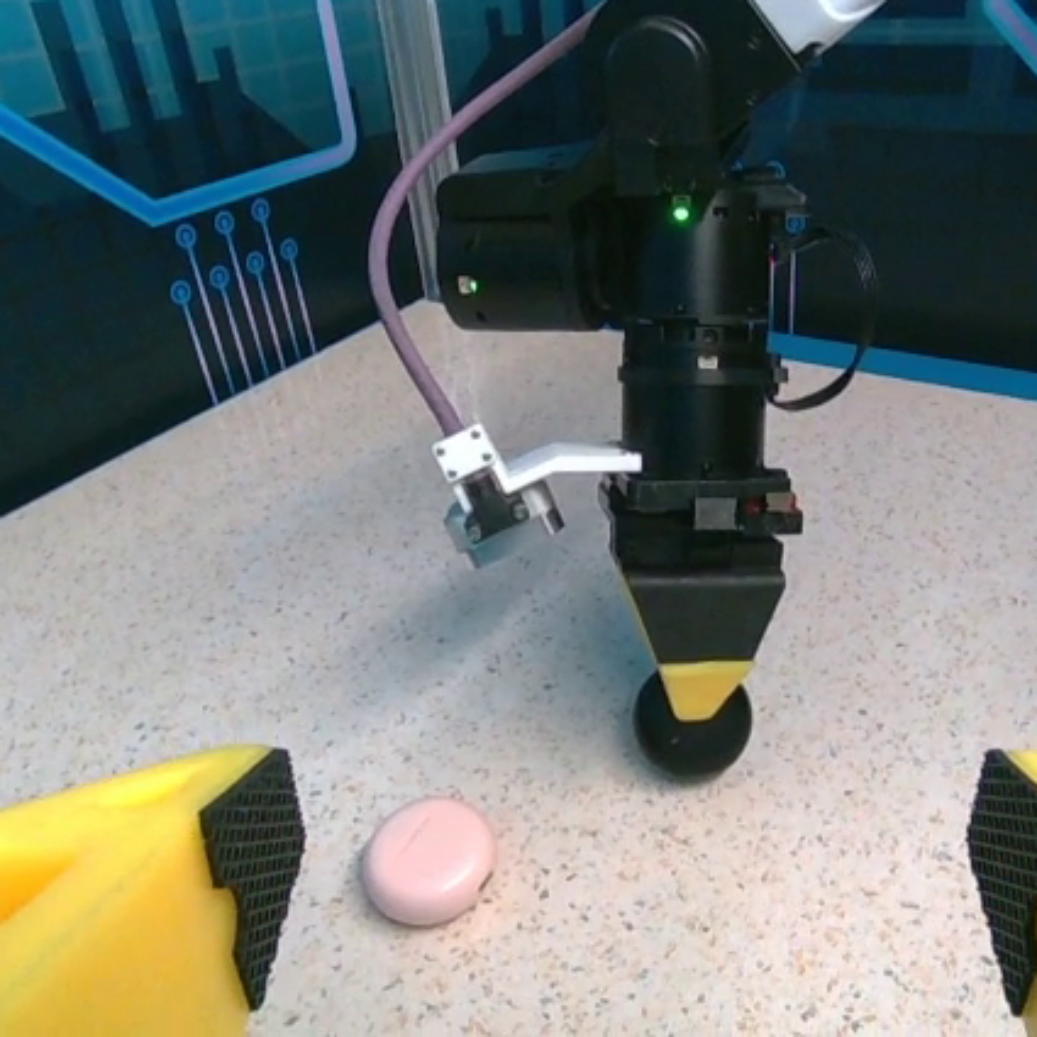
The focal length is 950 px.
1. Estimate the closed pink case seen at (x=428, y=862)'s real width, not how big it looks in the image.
1.8 inches
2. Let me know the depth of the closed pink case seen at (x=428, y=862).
13.6 inches
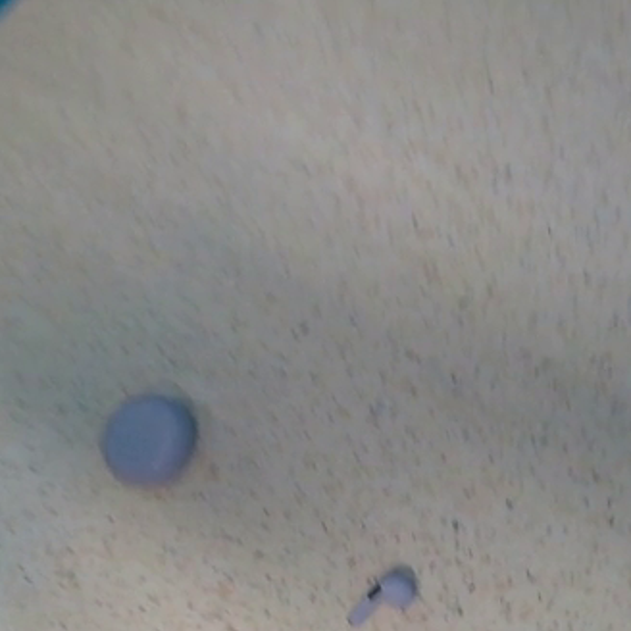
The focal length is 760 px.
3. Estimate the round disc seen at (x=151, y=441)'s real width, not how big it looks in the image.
2.0 inches
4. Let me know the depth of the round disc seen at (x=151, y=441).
15.3 inches
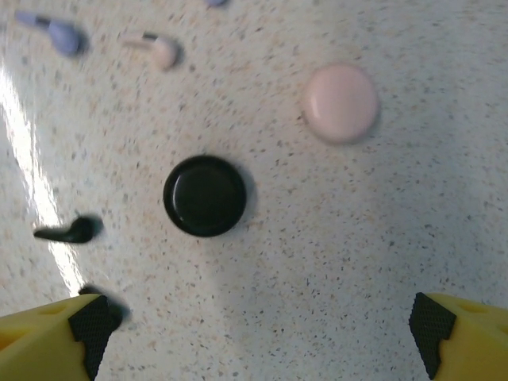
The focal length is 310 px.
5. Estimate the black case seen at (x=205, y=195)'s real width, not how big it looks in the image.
1.9 inches
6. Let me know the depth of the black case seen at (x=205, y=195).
7.1 inches
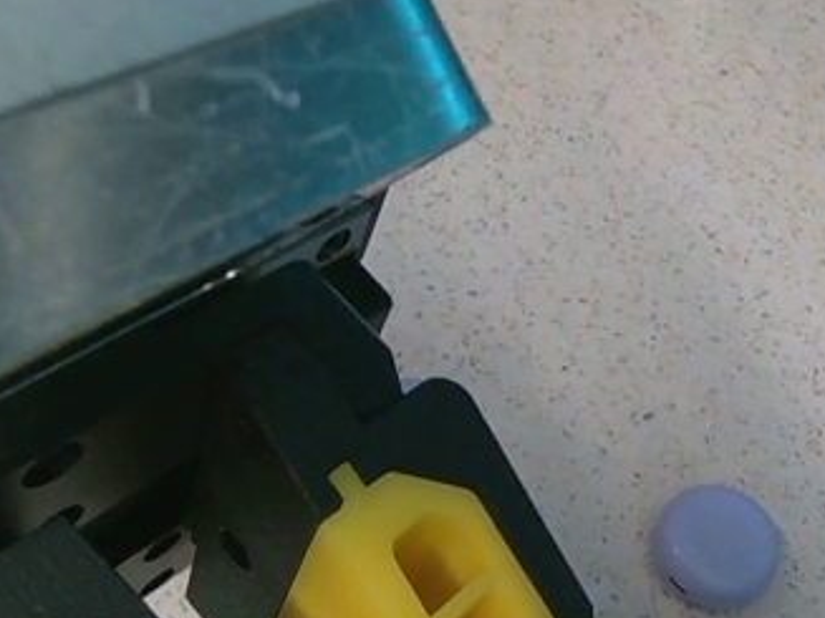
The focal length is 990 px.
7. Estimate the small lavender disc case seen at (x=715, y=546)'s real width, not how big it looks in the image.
2.0 inches
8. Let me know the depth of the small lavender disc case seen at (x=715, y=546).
14.8 inches
